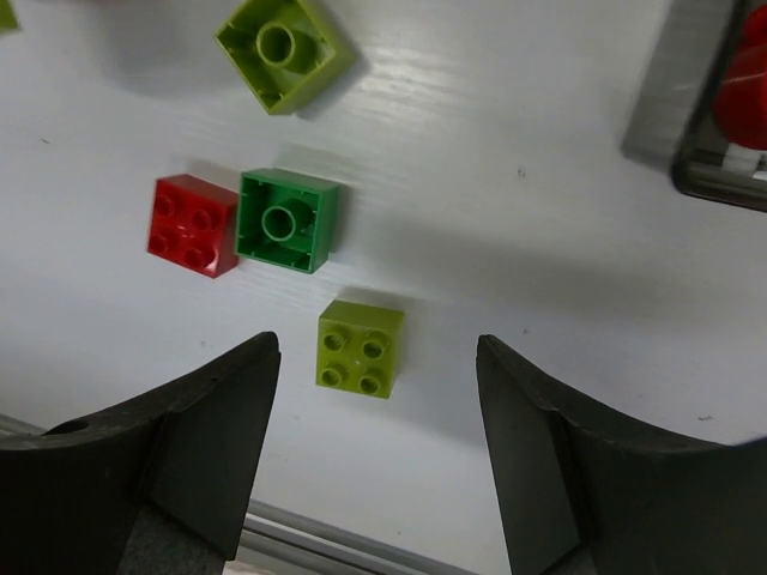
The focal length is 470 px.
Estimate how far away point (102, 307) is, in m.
0.229
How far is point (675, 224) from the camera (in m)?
0.166
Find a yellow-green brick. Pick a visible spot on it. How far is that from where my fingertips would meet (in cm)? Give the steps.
Where the fingertips would meet: at (375, 344), depth: about 14.9 cm
Yellow-green brick: at (361, 350), depth: about 18.4 cm
Forward = object depth - fingertip depth = 18.4 - 14.9 = 3.5 cm
Right of the fingertips: about -0.7 cm
Down from the fingertips: about 0.7 cm
Distance = sqrt(forward^2 + right^2 + down^2) = sqrt(3.5^2 + (-0.7)^2 + 0.7^2) = 3.6 cm
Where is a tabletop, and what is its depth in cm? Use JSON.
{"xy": [539, 240], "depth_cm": 17.7}
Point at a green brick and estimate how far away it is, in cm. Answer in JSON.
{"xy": [288, 221], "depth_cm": 18.1}
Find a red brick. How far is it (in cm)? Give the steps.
Pixel: (192, 224)
Edge pixels: (191, 270), (202, 179)
Span in pixels = sqrt((202 - 191)^2 + (270 - 179)^2) = 92 px
Physical span: about 3.7 cm
Distance from the camera = focal length * physical span / span in pixels = 470 * 3.7 / 92 = 18.9 cm
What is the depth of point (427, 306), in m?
0.195
